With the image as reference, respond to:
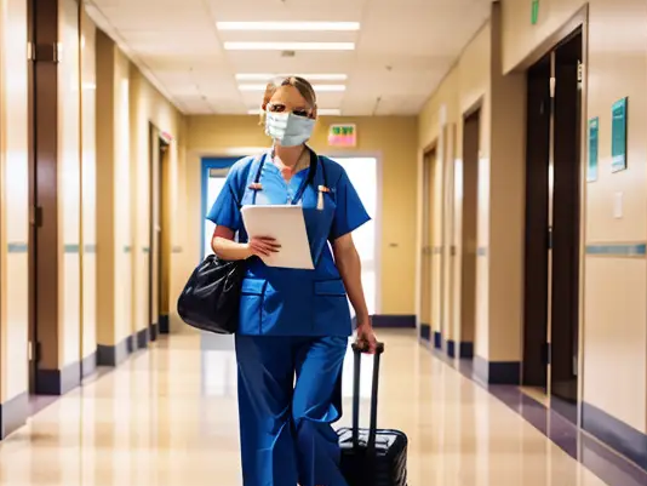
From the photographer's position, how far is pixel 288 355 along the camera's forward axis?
9.82 feet

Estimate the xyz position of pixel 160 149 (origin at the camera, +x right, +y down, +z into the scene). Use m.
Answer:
(-2.08, -1.19, 13.42)

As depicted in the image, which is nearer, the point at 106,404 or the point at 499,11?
the point at 106,404

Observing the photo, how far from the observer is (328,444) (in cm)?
299

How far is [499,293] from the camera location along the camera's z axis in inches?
318

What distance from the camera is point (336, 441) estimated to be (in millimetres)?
3014

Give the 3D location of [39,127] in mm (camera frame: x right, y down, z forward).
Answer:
(-1929, -781, 7148)

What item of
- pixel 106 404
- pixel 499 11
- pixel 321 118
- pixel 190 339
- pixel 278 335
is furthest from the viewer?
pixel 321 118

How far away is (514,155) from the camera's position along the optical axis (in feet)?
26.4

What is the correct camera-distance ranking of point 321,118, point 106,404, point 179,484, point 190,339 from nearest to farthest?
point 179,484 → point 106,404 → point 190,339 → point 321,118

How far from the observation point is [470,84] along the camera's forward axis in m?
9.37

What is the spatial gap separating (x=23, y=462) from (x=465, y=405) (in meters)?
3.04

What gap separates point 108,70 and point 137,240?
2.06m

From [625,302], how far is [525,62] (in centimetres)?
304

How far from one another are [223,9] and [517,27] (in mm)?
2339

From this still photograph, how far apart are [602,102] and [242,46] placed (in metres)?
5.07

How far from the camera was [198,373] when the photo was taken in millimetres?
8389

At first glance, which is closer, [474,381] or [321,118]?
[474,381]

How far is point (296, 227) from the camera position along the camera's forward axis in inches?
111

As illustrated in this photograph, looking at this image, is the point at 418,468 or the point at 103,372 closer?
the point at 418,468

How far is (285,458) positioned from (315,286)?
0.50 meters

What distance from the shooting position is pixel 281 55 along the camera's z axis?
1022 cm

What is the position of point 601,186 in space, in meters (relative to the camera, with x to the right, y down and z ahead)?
(1.42, -0.29, 5.33)
